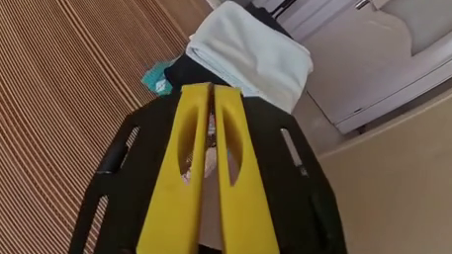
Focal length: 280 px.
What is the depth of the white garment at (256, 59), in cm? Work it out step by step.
Physical size ≈ 35.2 cm
Endpoints: (202, 24), (302, 89)
Apparent size = √((302 - 202)² + (89 - 24)²) = 119 px
Distance = focal length · physical size / apparent size = 280 · 35.2 / 119 = 82.8 cm
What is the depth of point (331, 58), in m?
2.30
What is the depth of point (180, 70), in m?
0.74
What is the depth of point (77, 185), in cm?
54.9
